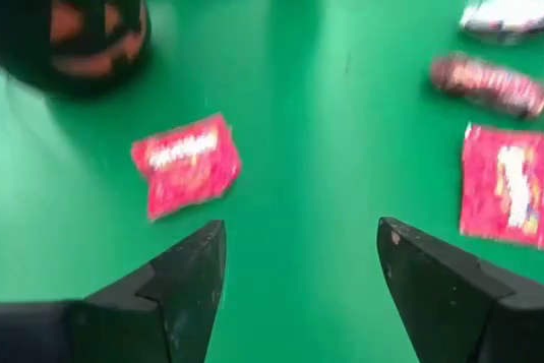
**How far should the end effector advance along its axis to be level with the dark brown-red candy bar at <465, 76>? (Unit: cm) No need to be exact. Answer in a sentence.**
Looking down the gripper's axis, the fingertips are behind the dark brown-red candy bar at <465, 76> by 19 centimeters.

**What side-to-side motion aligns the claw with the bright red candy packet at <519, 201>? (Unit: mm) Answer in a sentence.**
The lateral offset of the bright red candy packet at <519, 201> from the gripper fingertips is 167 millimeters right.

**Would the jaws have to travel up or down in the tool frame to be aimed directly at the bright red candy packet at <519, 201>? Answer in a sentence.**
In the tool frame, the vertical direction toward the bright red candy packet at <519, 201> is down.

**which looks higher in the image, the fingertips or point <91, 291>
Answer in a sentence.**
In the image, the fingertips appear higher than point <91, 291>.

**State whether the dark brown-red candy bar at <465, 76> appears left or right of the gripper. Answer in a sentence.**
Measured against the claw, the dark brown-red candy bar at <465, 76> lies right.

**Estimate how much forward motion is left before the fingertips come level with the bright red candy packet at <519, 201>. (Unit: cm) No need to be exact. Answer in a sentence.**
The fingertips would draw level with the bright red candy packet at <519, 201> after a forward move of 12 centimeters.

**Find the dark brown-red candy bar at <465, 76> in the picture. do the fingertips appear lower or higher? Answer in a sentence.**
In the picture, the fingertips appear lower than the dark brown-red candy bar at <465, 76>.

